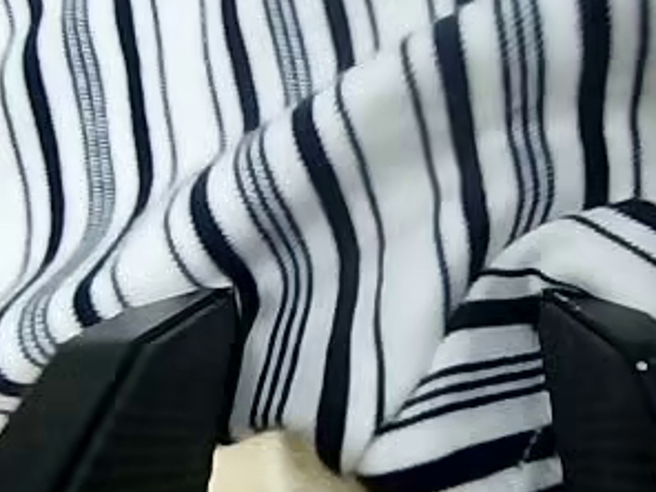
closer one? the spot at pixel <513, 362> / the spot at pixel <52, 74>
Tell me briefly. The nearer one is the spot at pixel <513, 362>.
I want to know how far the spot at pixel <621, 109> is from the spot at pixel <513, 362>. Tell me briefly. About 39 millimetres.
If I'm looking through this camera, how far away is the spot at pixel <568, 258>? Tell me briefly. Looks like 90 millimetres.
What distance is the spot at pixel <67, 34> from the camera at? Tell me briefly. I'd say 128 millimetres.
